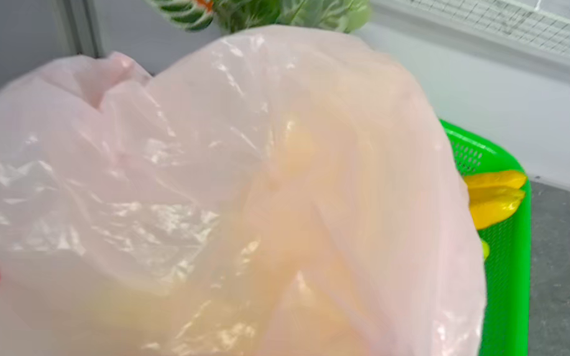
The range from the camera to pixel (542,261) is 539 mm.
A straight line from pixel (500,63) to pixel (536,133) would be 147 mm long.
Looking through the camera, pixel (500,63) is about 577 mm away.
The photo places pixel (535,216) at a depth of 595 mm.
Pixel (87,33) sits 702 mm from the camera.
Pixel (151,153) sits 182 mm from the camera.
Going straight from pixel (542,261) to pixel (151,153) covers 567 mm.
